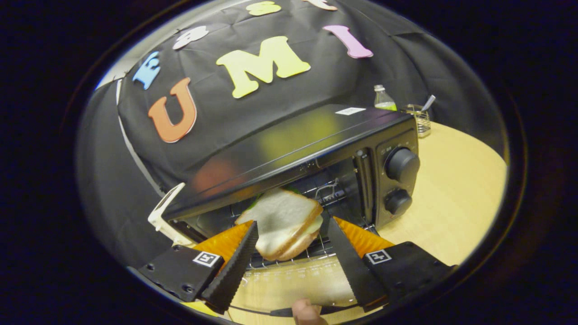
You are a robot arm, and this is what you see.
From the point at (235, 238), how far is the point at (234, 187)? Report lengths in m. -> 0.051
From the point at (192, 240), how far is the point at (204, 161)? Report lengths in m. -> 0.494
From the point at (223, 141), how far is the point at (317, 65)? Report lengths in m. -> 0.522
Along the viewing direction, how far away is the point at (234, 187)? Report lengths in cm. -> 11.5
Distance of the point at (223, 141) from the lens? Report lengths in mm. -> 532
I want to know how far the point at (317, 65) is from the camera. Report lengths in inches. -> 17.7
